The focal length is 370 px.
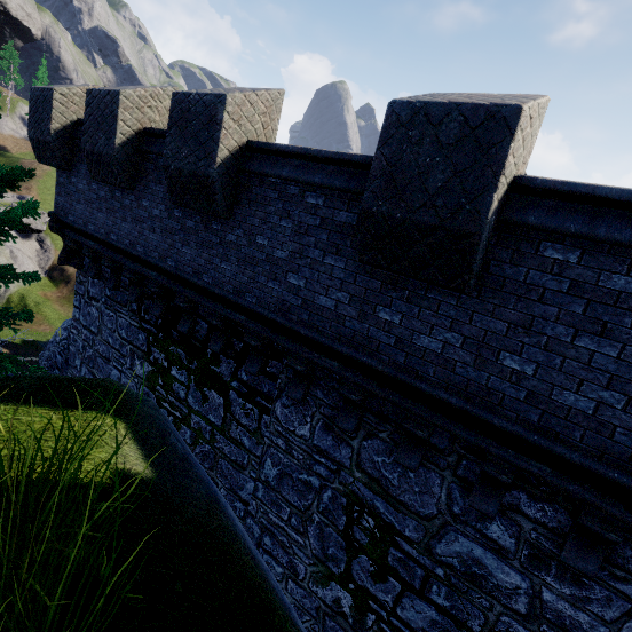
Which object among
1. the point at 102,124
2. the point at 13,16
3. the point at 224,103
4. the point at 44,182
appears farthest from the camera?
the point at 13,16

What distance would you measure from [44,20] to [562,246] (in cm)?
11098

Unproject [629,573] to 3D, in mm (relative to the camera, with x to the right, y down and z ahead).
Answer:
(3281, 2679, 4035)

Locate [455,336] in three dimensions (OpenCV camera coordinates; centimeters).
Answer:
(160, 22, 425)

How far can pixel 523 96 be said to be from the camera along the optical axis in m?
3.85

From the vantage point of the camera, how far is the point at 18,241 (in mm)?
45767

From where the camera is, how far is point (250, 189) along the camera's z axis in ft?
18.9

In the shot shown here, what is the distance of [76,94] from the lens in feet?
28.0

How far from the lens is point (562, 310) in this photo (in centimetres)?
365

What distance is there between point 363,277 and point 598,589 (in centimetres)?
431

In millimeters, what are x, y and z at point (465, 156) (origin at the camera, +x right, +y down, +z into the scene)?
(1448, -1560, 3492)

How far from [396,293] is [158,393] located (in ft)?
21.4

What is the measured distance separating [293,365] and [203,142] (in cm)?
374

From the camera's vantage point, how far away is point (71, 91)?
27.7ft

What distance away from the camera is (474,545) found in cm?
491

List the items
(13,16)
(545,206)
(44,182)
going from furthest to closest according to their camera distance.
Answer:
(13,16) → (44,182) → (545,206)

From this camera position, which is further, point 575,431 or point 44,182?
point 44,182

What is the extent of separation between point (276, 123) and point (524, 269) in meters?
4.63

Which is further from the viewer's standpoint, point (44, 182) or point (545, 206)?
point (44, 182)

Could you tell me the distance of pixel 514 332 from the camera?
3.91m

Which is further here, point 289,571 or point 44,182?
point 44,182

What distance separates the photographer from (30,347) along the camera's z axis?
3135 centimetres

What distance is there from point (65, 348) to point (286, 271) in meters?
10.0
